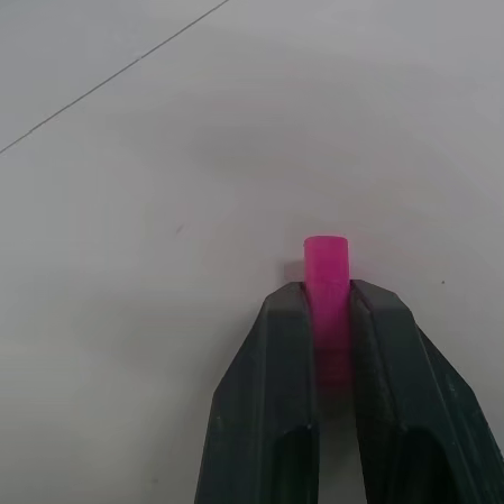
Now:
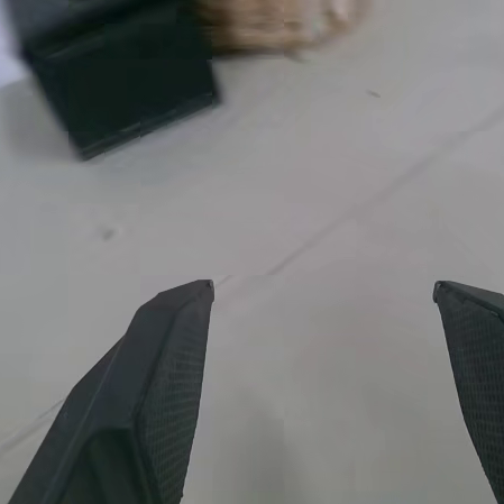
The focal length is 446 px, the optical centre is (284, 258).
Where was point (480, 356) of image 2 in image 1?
on the gripper
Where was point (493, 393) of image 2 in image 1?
on the gripper
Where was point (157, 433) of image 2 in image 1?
on the gripper
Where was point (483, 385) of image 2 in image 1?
on the gripper
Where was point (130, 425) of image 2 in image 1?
on the gripper
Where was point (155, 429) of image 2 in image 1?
on the gripper
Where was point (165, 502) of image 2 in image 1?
on the gripper
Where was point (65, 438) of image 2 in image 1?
on the gripper
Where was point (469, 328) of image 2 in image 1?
on the gripper
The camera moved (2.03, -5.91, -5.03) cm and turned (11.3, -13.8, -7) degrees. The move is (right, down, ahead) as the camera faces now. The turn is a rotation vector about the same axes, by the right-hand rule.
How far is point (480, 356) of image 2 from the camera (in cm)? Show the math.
Same point in image 1: it moves with the camera, so can't triangulate
Estimated depth ≈ 8.0 cm
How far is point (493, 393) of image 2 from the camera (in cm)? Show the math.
Same point in image 1: it moves with the camera, so can't triangulate
Estimated depth ≈ 7.5 cm
